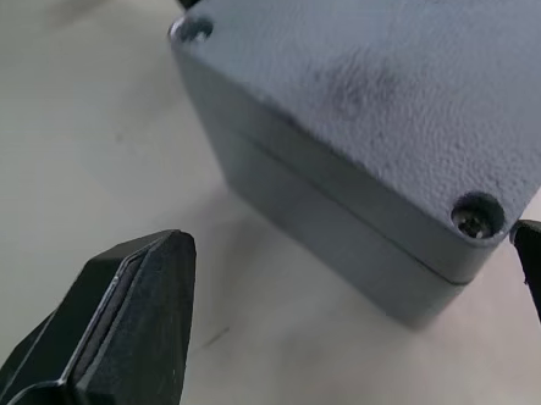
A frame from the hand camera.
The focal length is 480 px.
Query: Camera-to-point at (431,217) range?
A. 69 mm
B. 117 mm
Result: A.
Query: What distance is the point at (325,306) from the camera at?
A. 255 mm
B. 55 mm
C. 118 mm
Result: C.
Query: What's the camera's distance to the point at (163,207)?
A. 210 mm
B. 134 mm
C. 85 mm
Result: B.
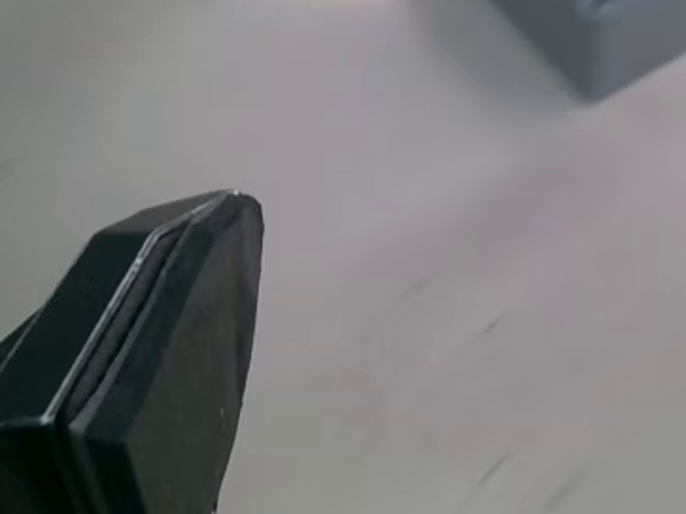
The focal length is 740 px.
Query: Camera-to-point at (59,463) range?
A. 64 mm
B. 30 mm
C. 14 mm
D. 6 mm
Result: A.
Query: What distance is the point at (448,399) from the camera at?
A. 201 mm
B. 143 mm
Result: A.
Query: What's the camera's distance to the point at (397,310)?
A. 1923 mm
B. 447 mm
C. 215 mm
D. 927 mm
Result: C.
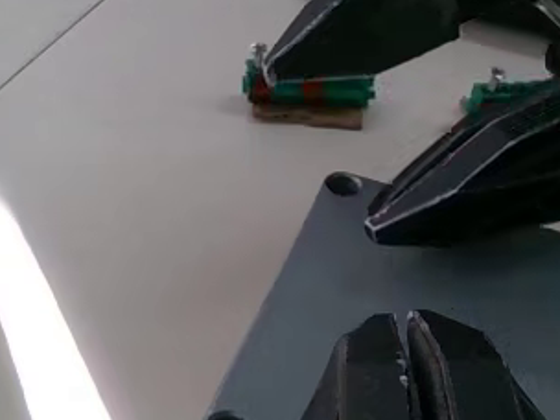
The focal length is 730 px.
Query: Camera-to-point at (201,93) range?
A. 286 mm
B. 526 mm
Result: A.
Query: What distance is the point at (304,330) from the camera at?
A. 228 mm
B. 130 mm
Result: B.
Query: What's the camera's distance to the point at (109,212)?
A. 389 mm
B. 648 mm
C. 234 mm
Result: C.
